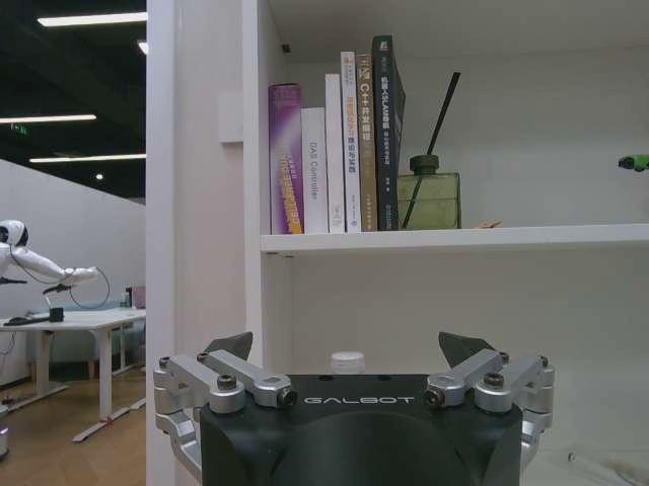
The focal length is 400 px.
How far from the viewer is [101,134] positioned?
20.423ft

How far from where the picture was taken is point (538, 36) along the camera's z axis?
629 mm

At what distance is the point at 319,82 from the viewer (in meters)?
0.698

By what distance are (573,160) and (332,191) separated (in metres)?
0.450

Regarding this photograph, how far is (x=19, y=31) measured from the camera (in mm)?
3901

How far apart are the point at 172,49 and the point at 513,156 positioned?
63.7 centimetres

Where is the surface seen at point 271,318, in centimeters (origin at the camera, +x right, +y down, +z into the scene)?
(-6.6, 8.7, 50.1)

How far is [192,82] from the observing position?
2.407 feet

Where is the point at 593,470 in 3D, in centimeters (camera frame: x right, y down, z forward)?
(38.5, 31.6, 56.5)

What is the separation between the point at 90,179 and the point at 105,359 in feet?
14.751

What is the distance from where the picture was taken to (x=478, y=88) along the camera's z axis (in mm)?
682

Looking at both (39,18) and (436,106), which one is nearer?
(436,106)

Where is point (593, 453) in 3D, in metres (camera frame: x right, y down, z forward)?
(0.433, 0.327, 0.635)

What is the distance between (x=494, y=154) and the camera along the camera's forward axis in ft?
2.220

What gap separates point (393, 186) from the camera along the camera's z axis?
50.0 cm

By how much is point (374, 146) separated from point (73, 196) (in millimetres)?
4915

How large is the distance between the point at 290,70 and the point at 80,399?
365.8 cm

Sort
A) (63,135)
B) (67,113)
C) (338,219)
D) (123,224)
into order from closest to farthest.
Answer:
(338,219) → (123,224) → (67,113) → (63,135)

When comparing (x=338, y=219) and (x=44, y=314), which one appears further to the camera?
(x=44, y=314)

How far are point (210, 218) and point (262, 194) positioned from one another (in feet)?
0.935

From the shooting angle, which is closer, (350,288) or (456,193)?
(456,193)

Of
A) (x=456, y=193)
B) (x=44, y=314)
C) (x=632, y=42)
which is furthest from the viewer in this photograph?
(x=44, y=314)

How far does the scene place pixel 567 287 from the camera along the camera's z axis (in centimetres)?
65.8
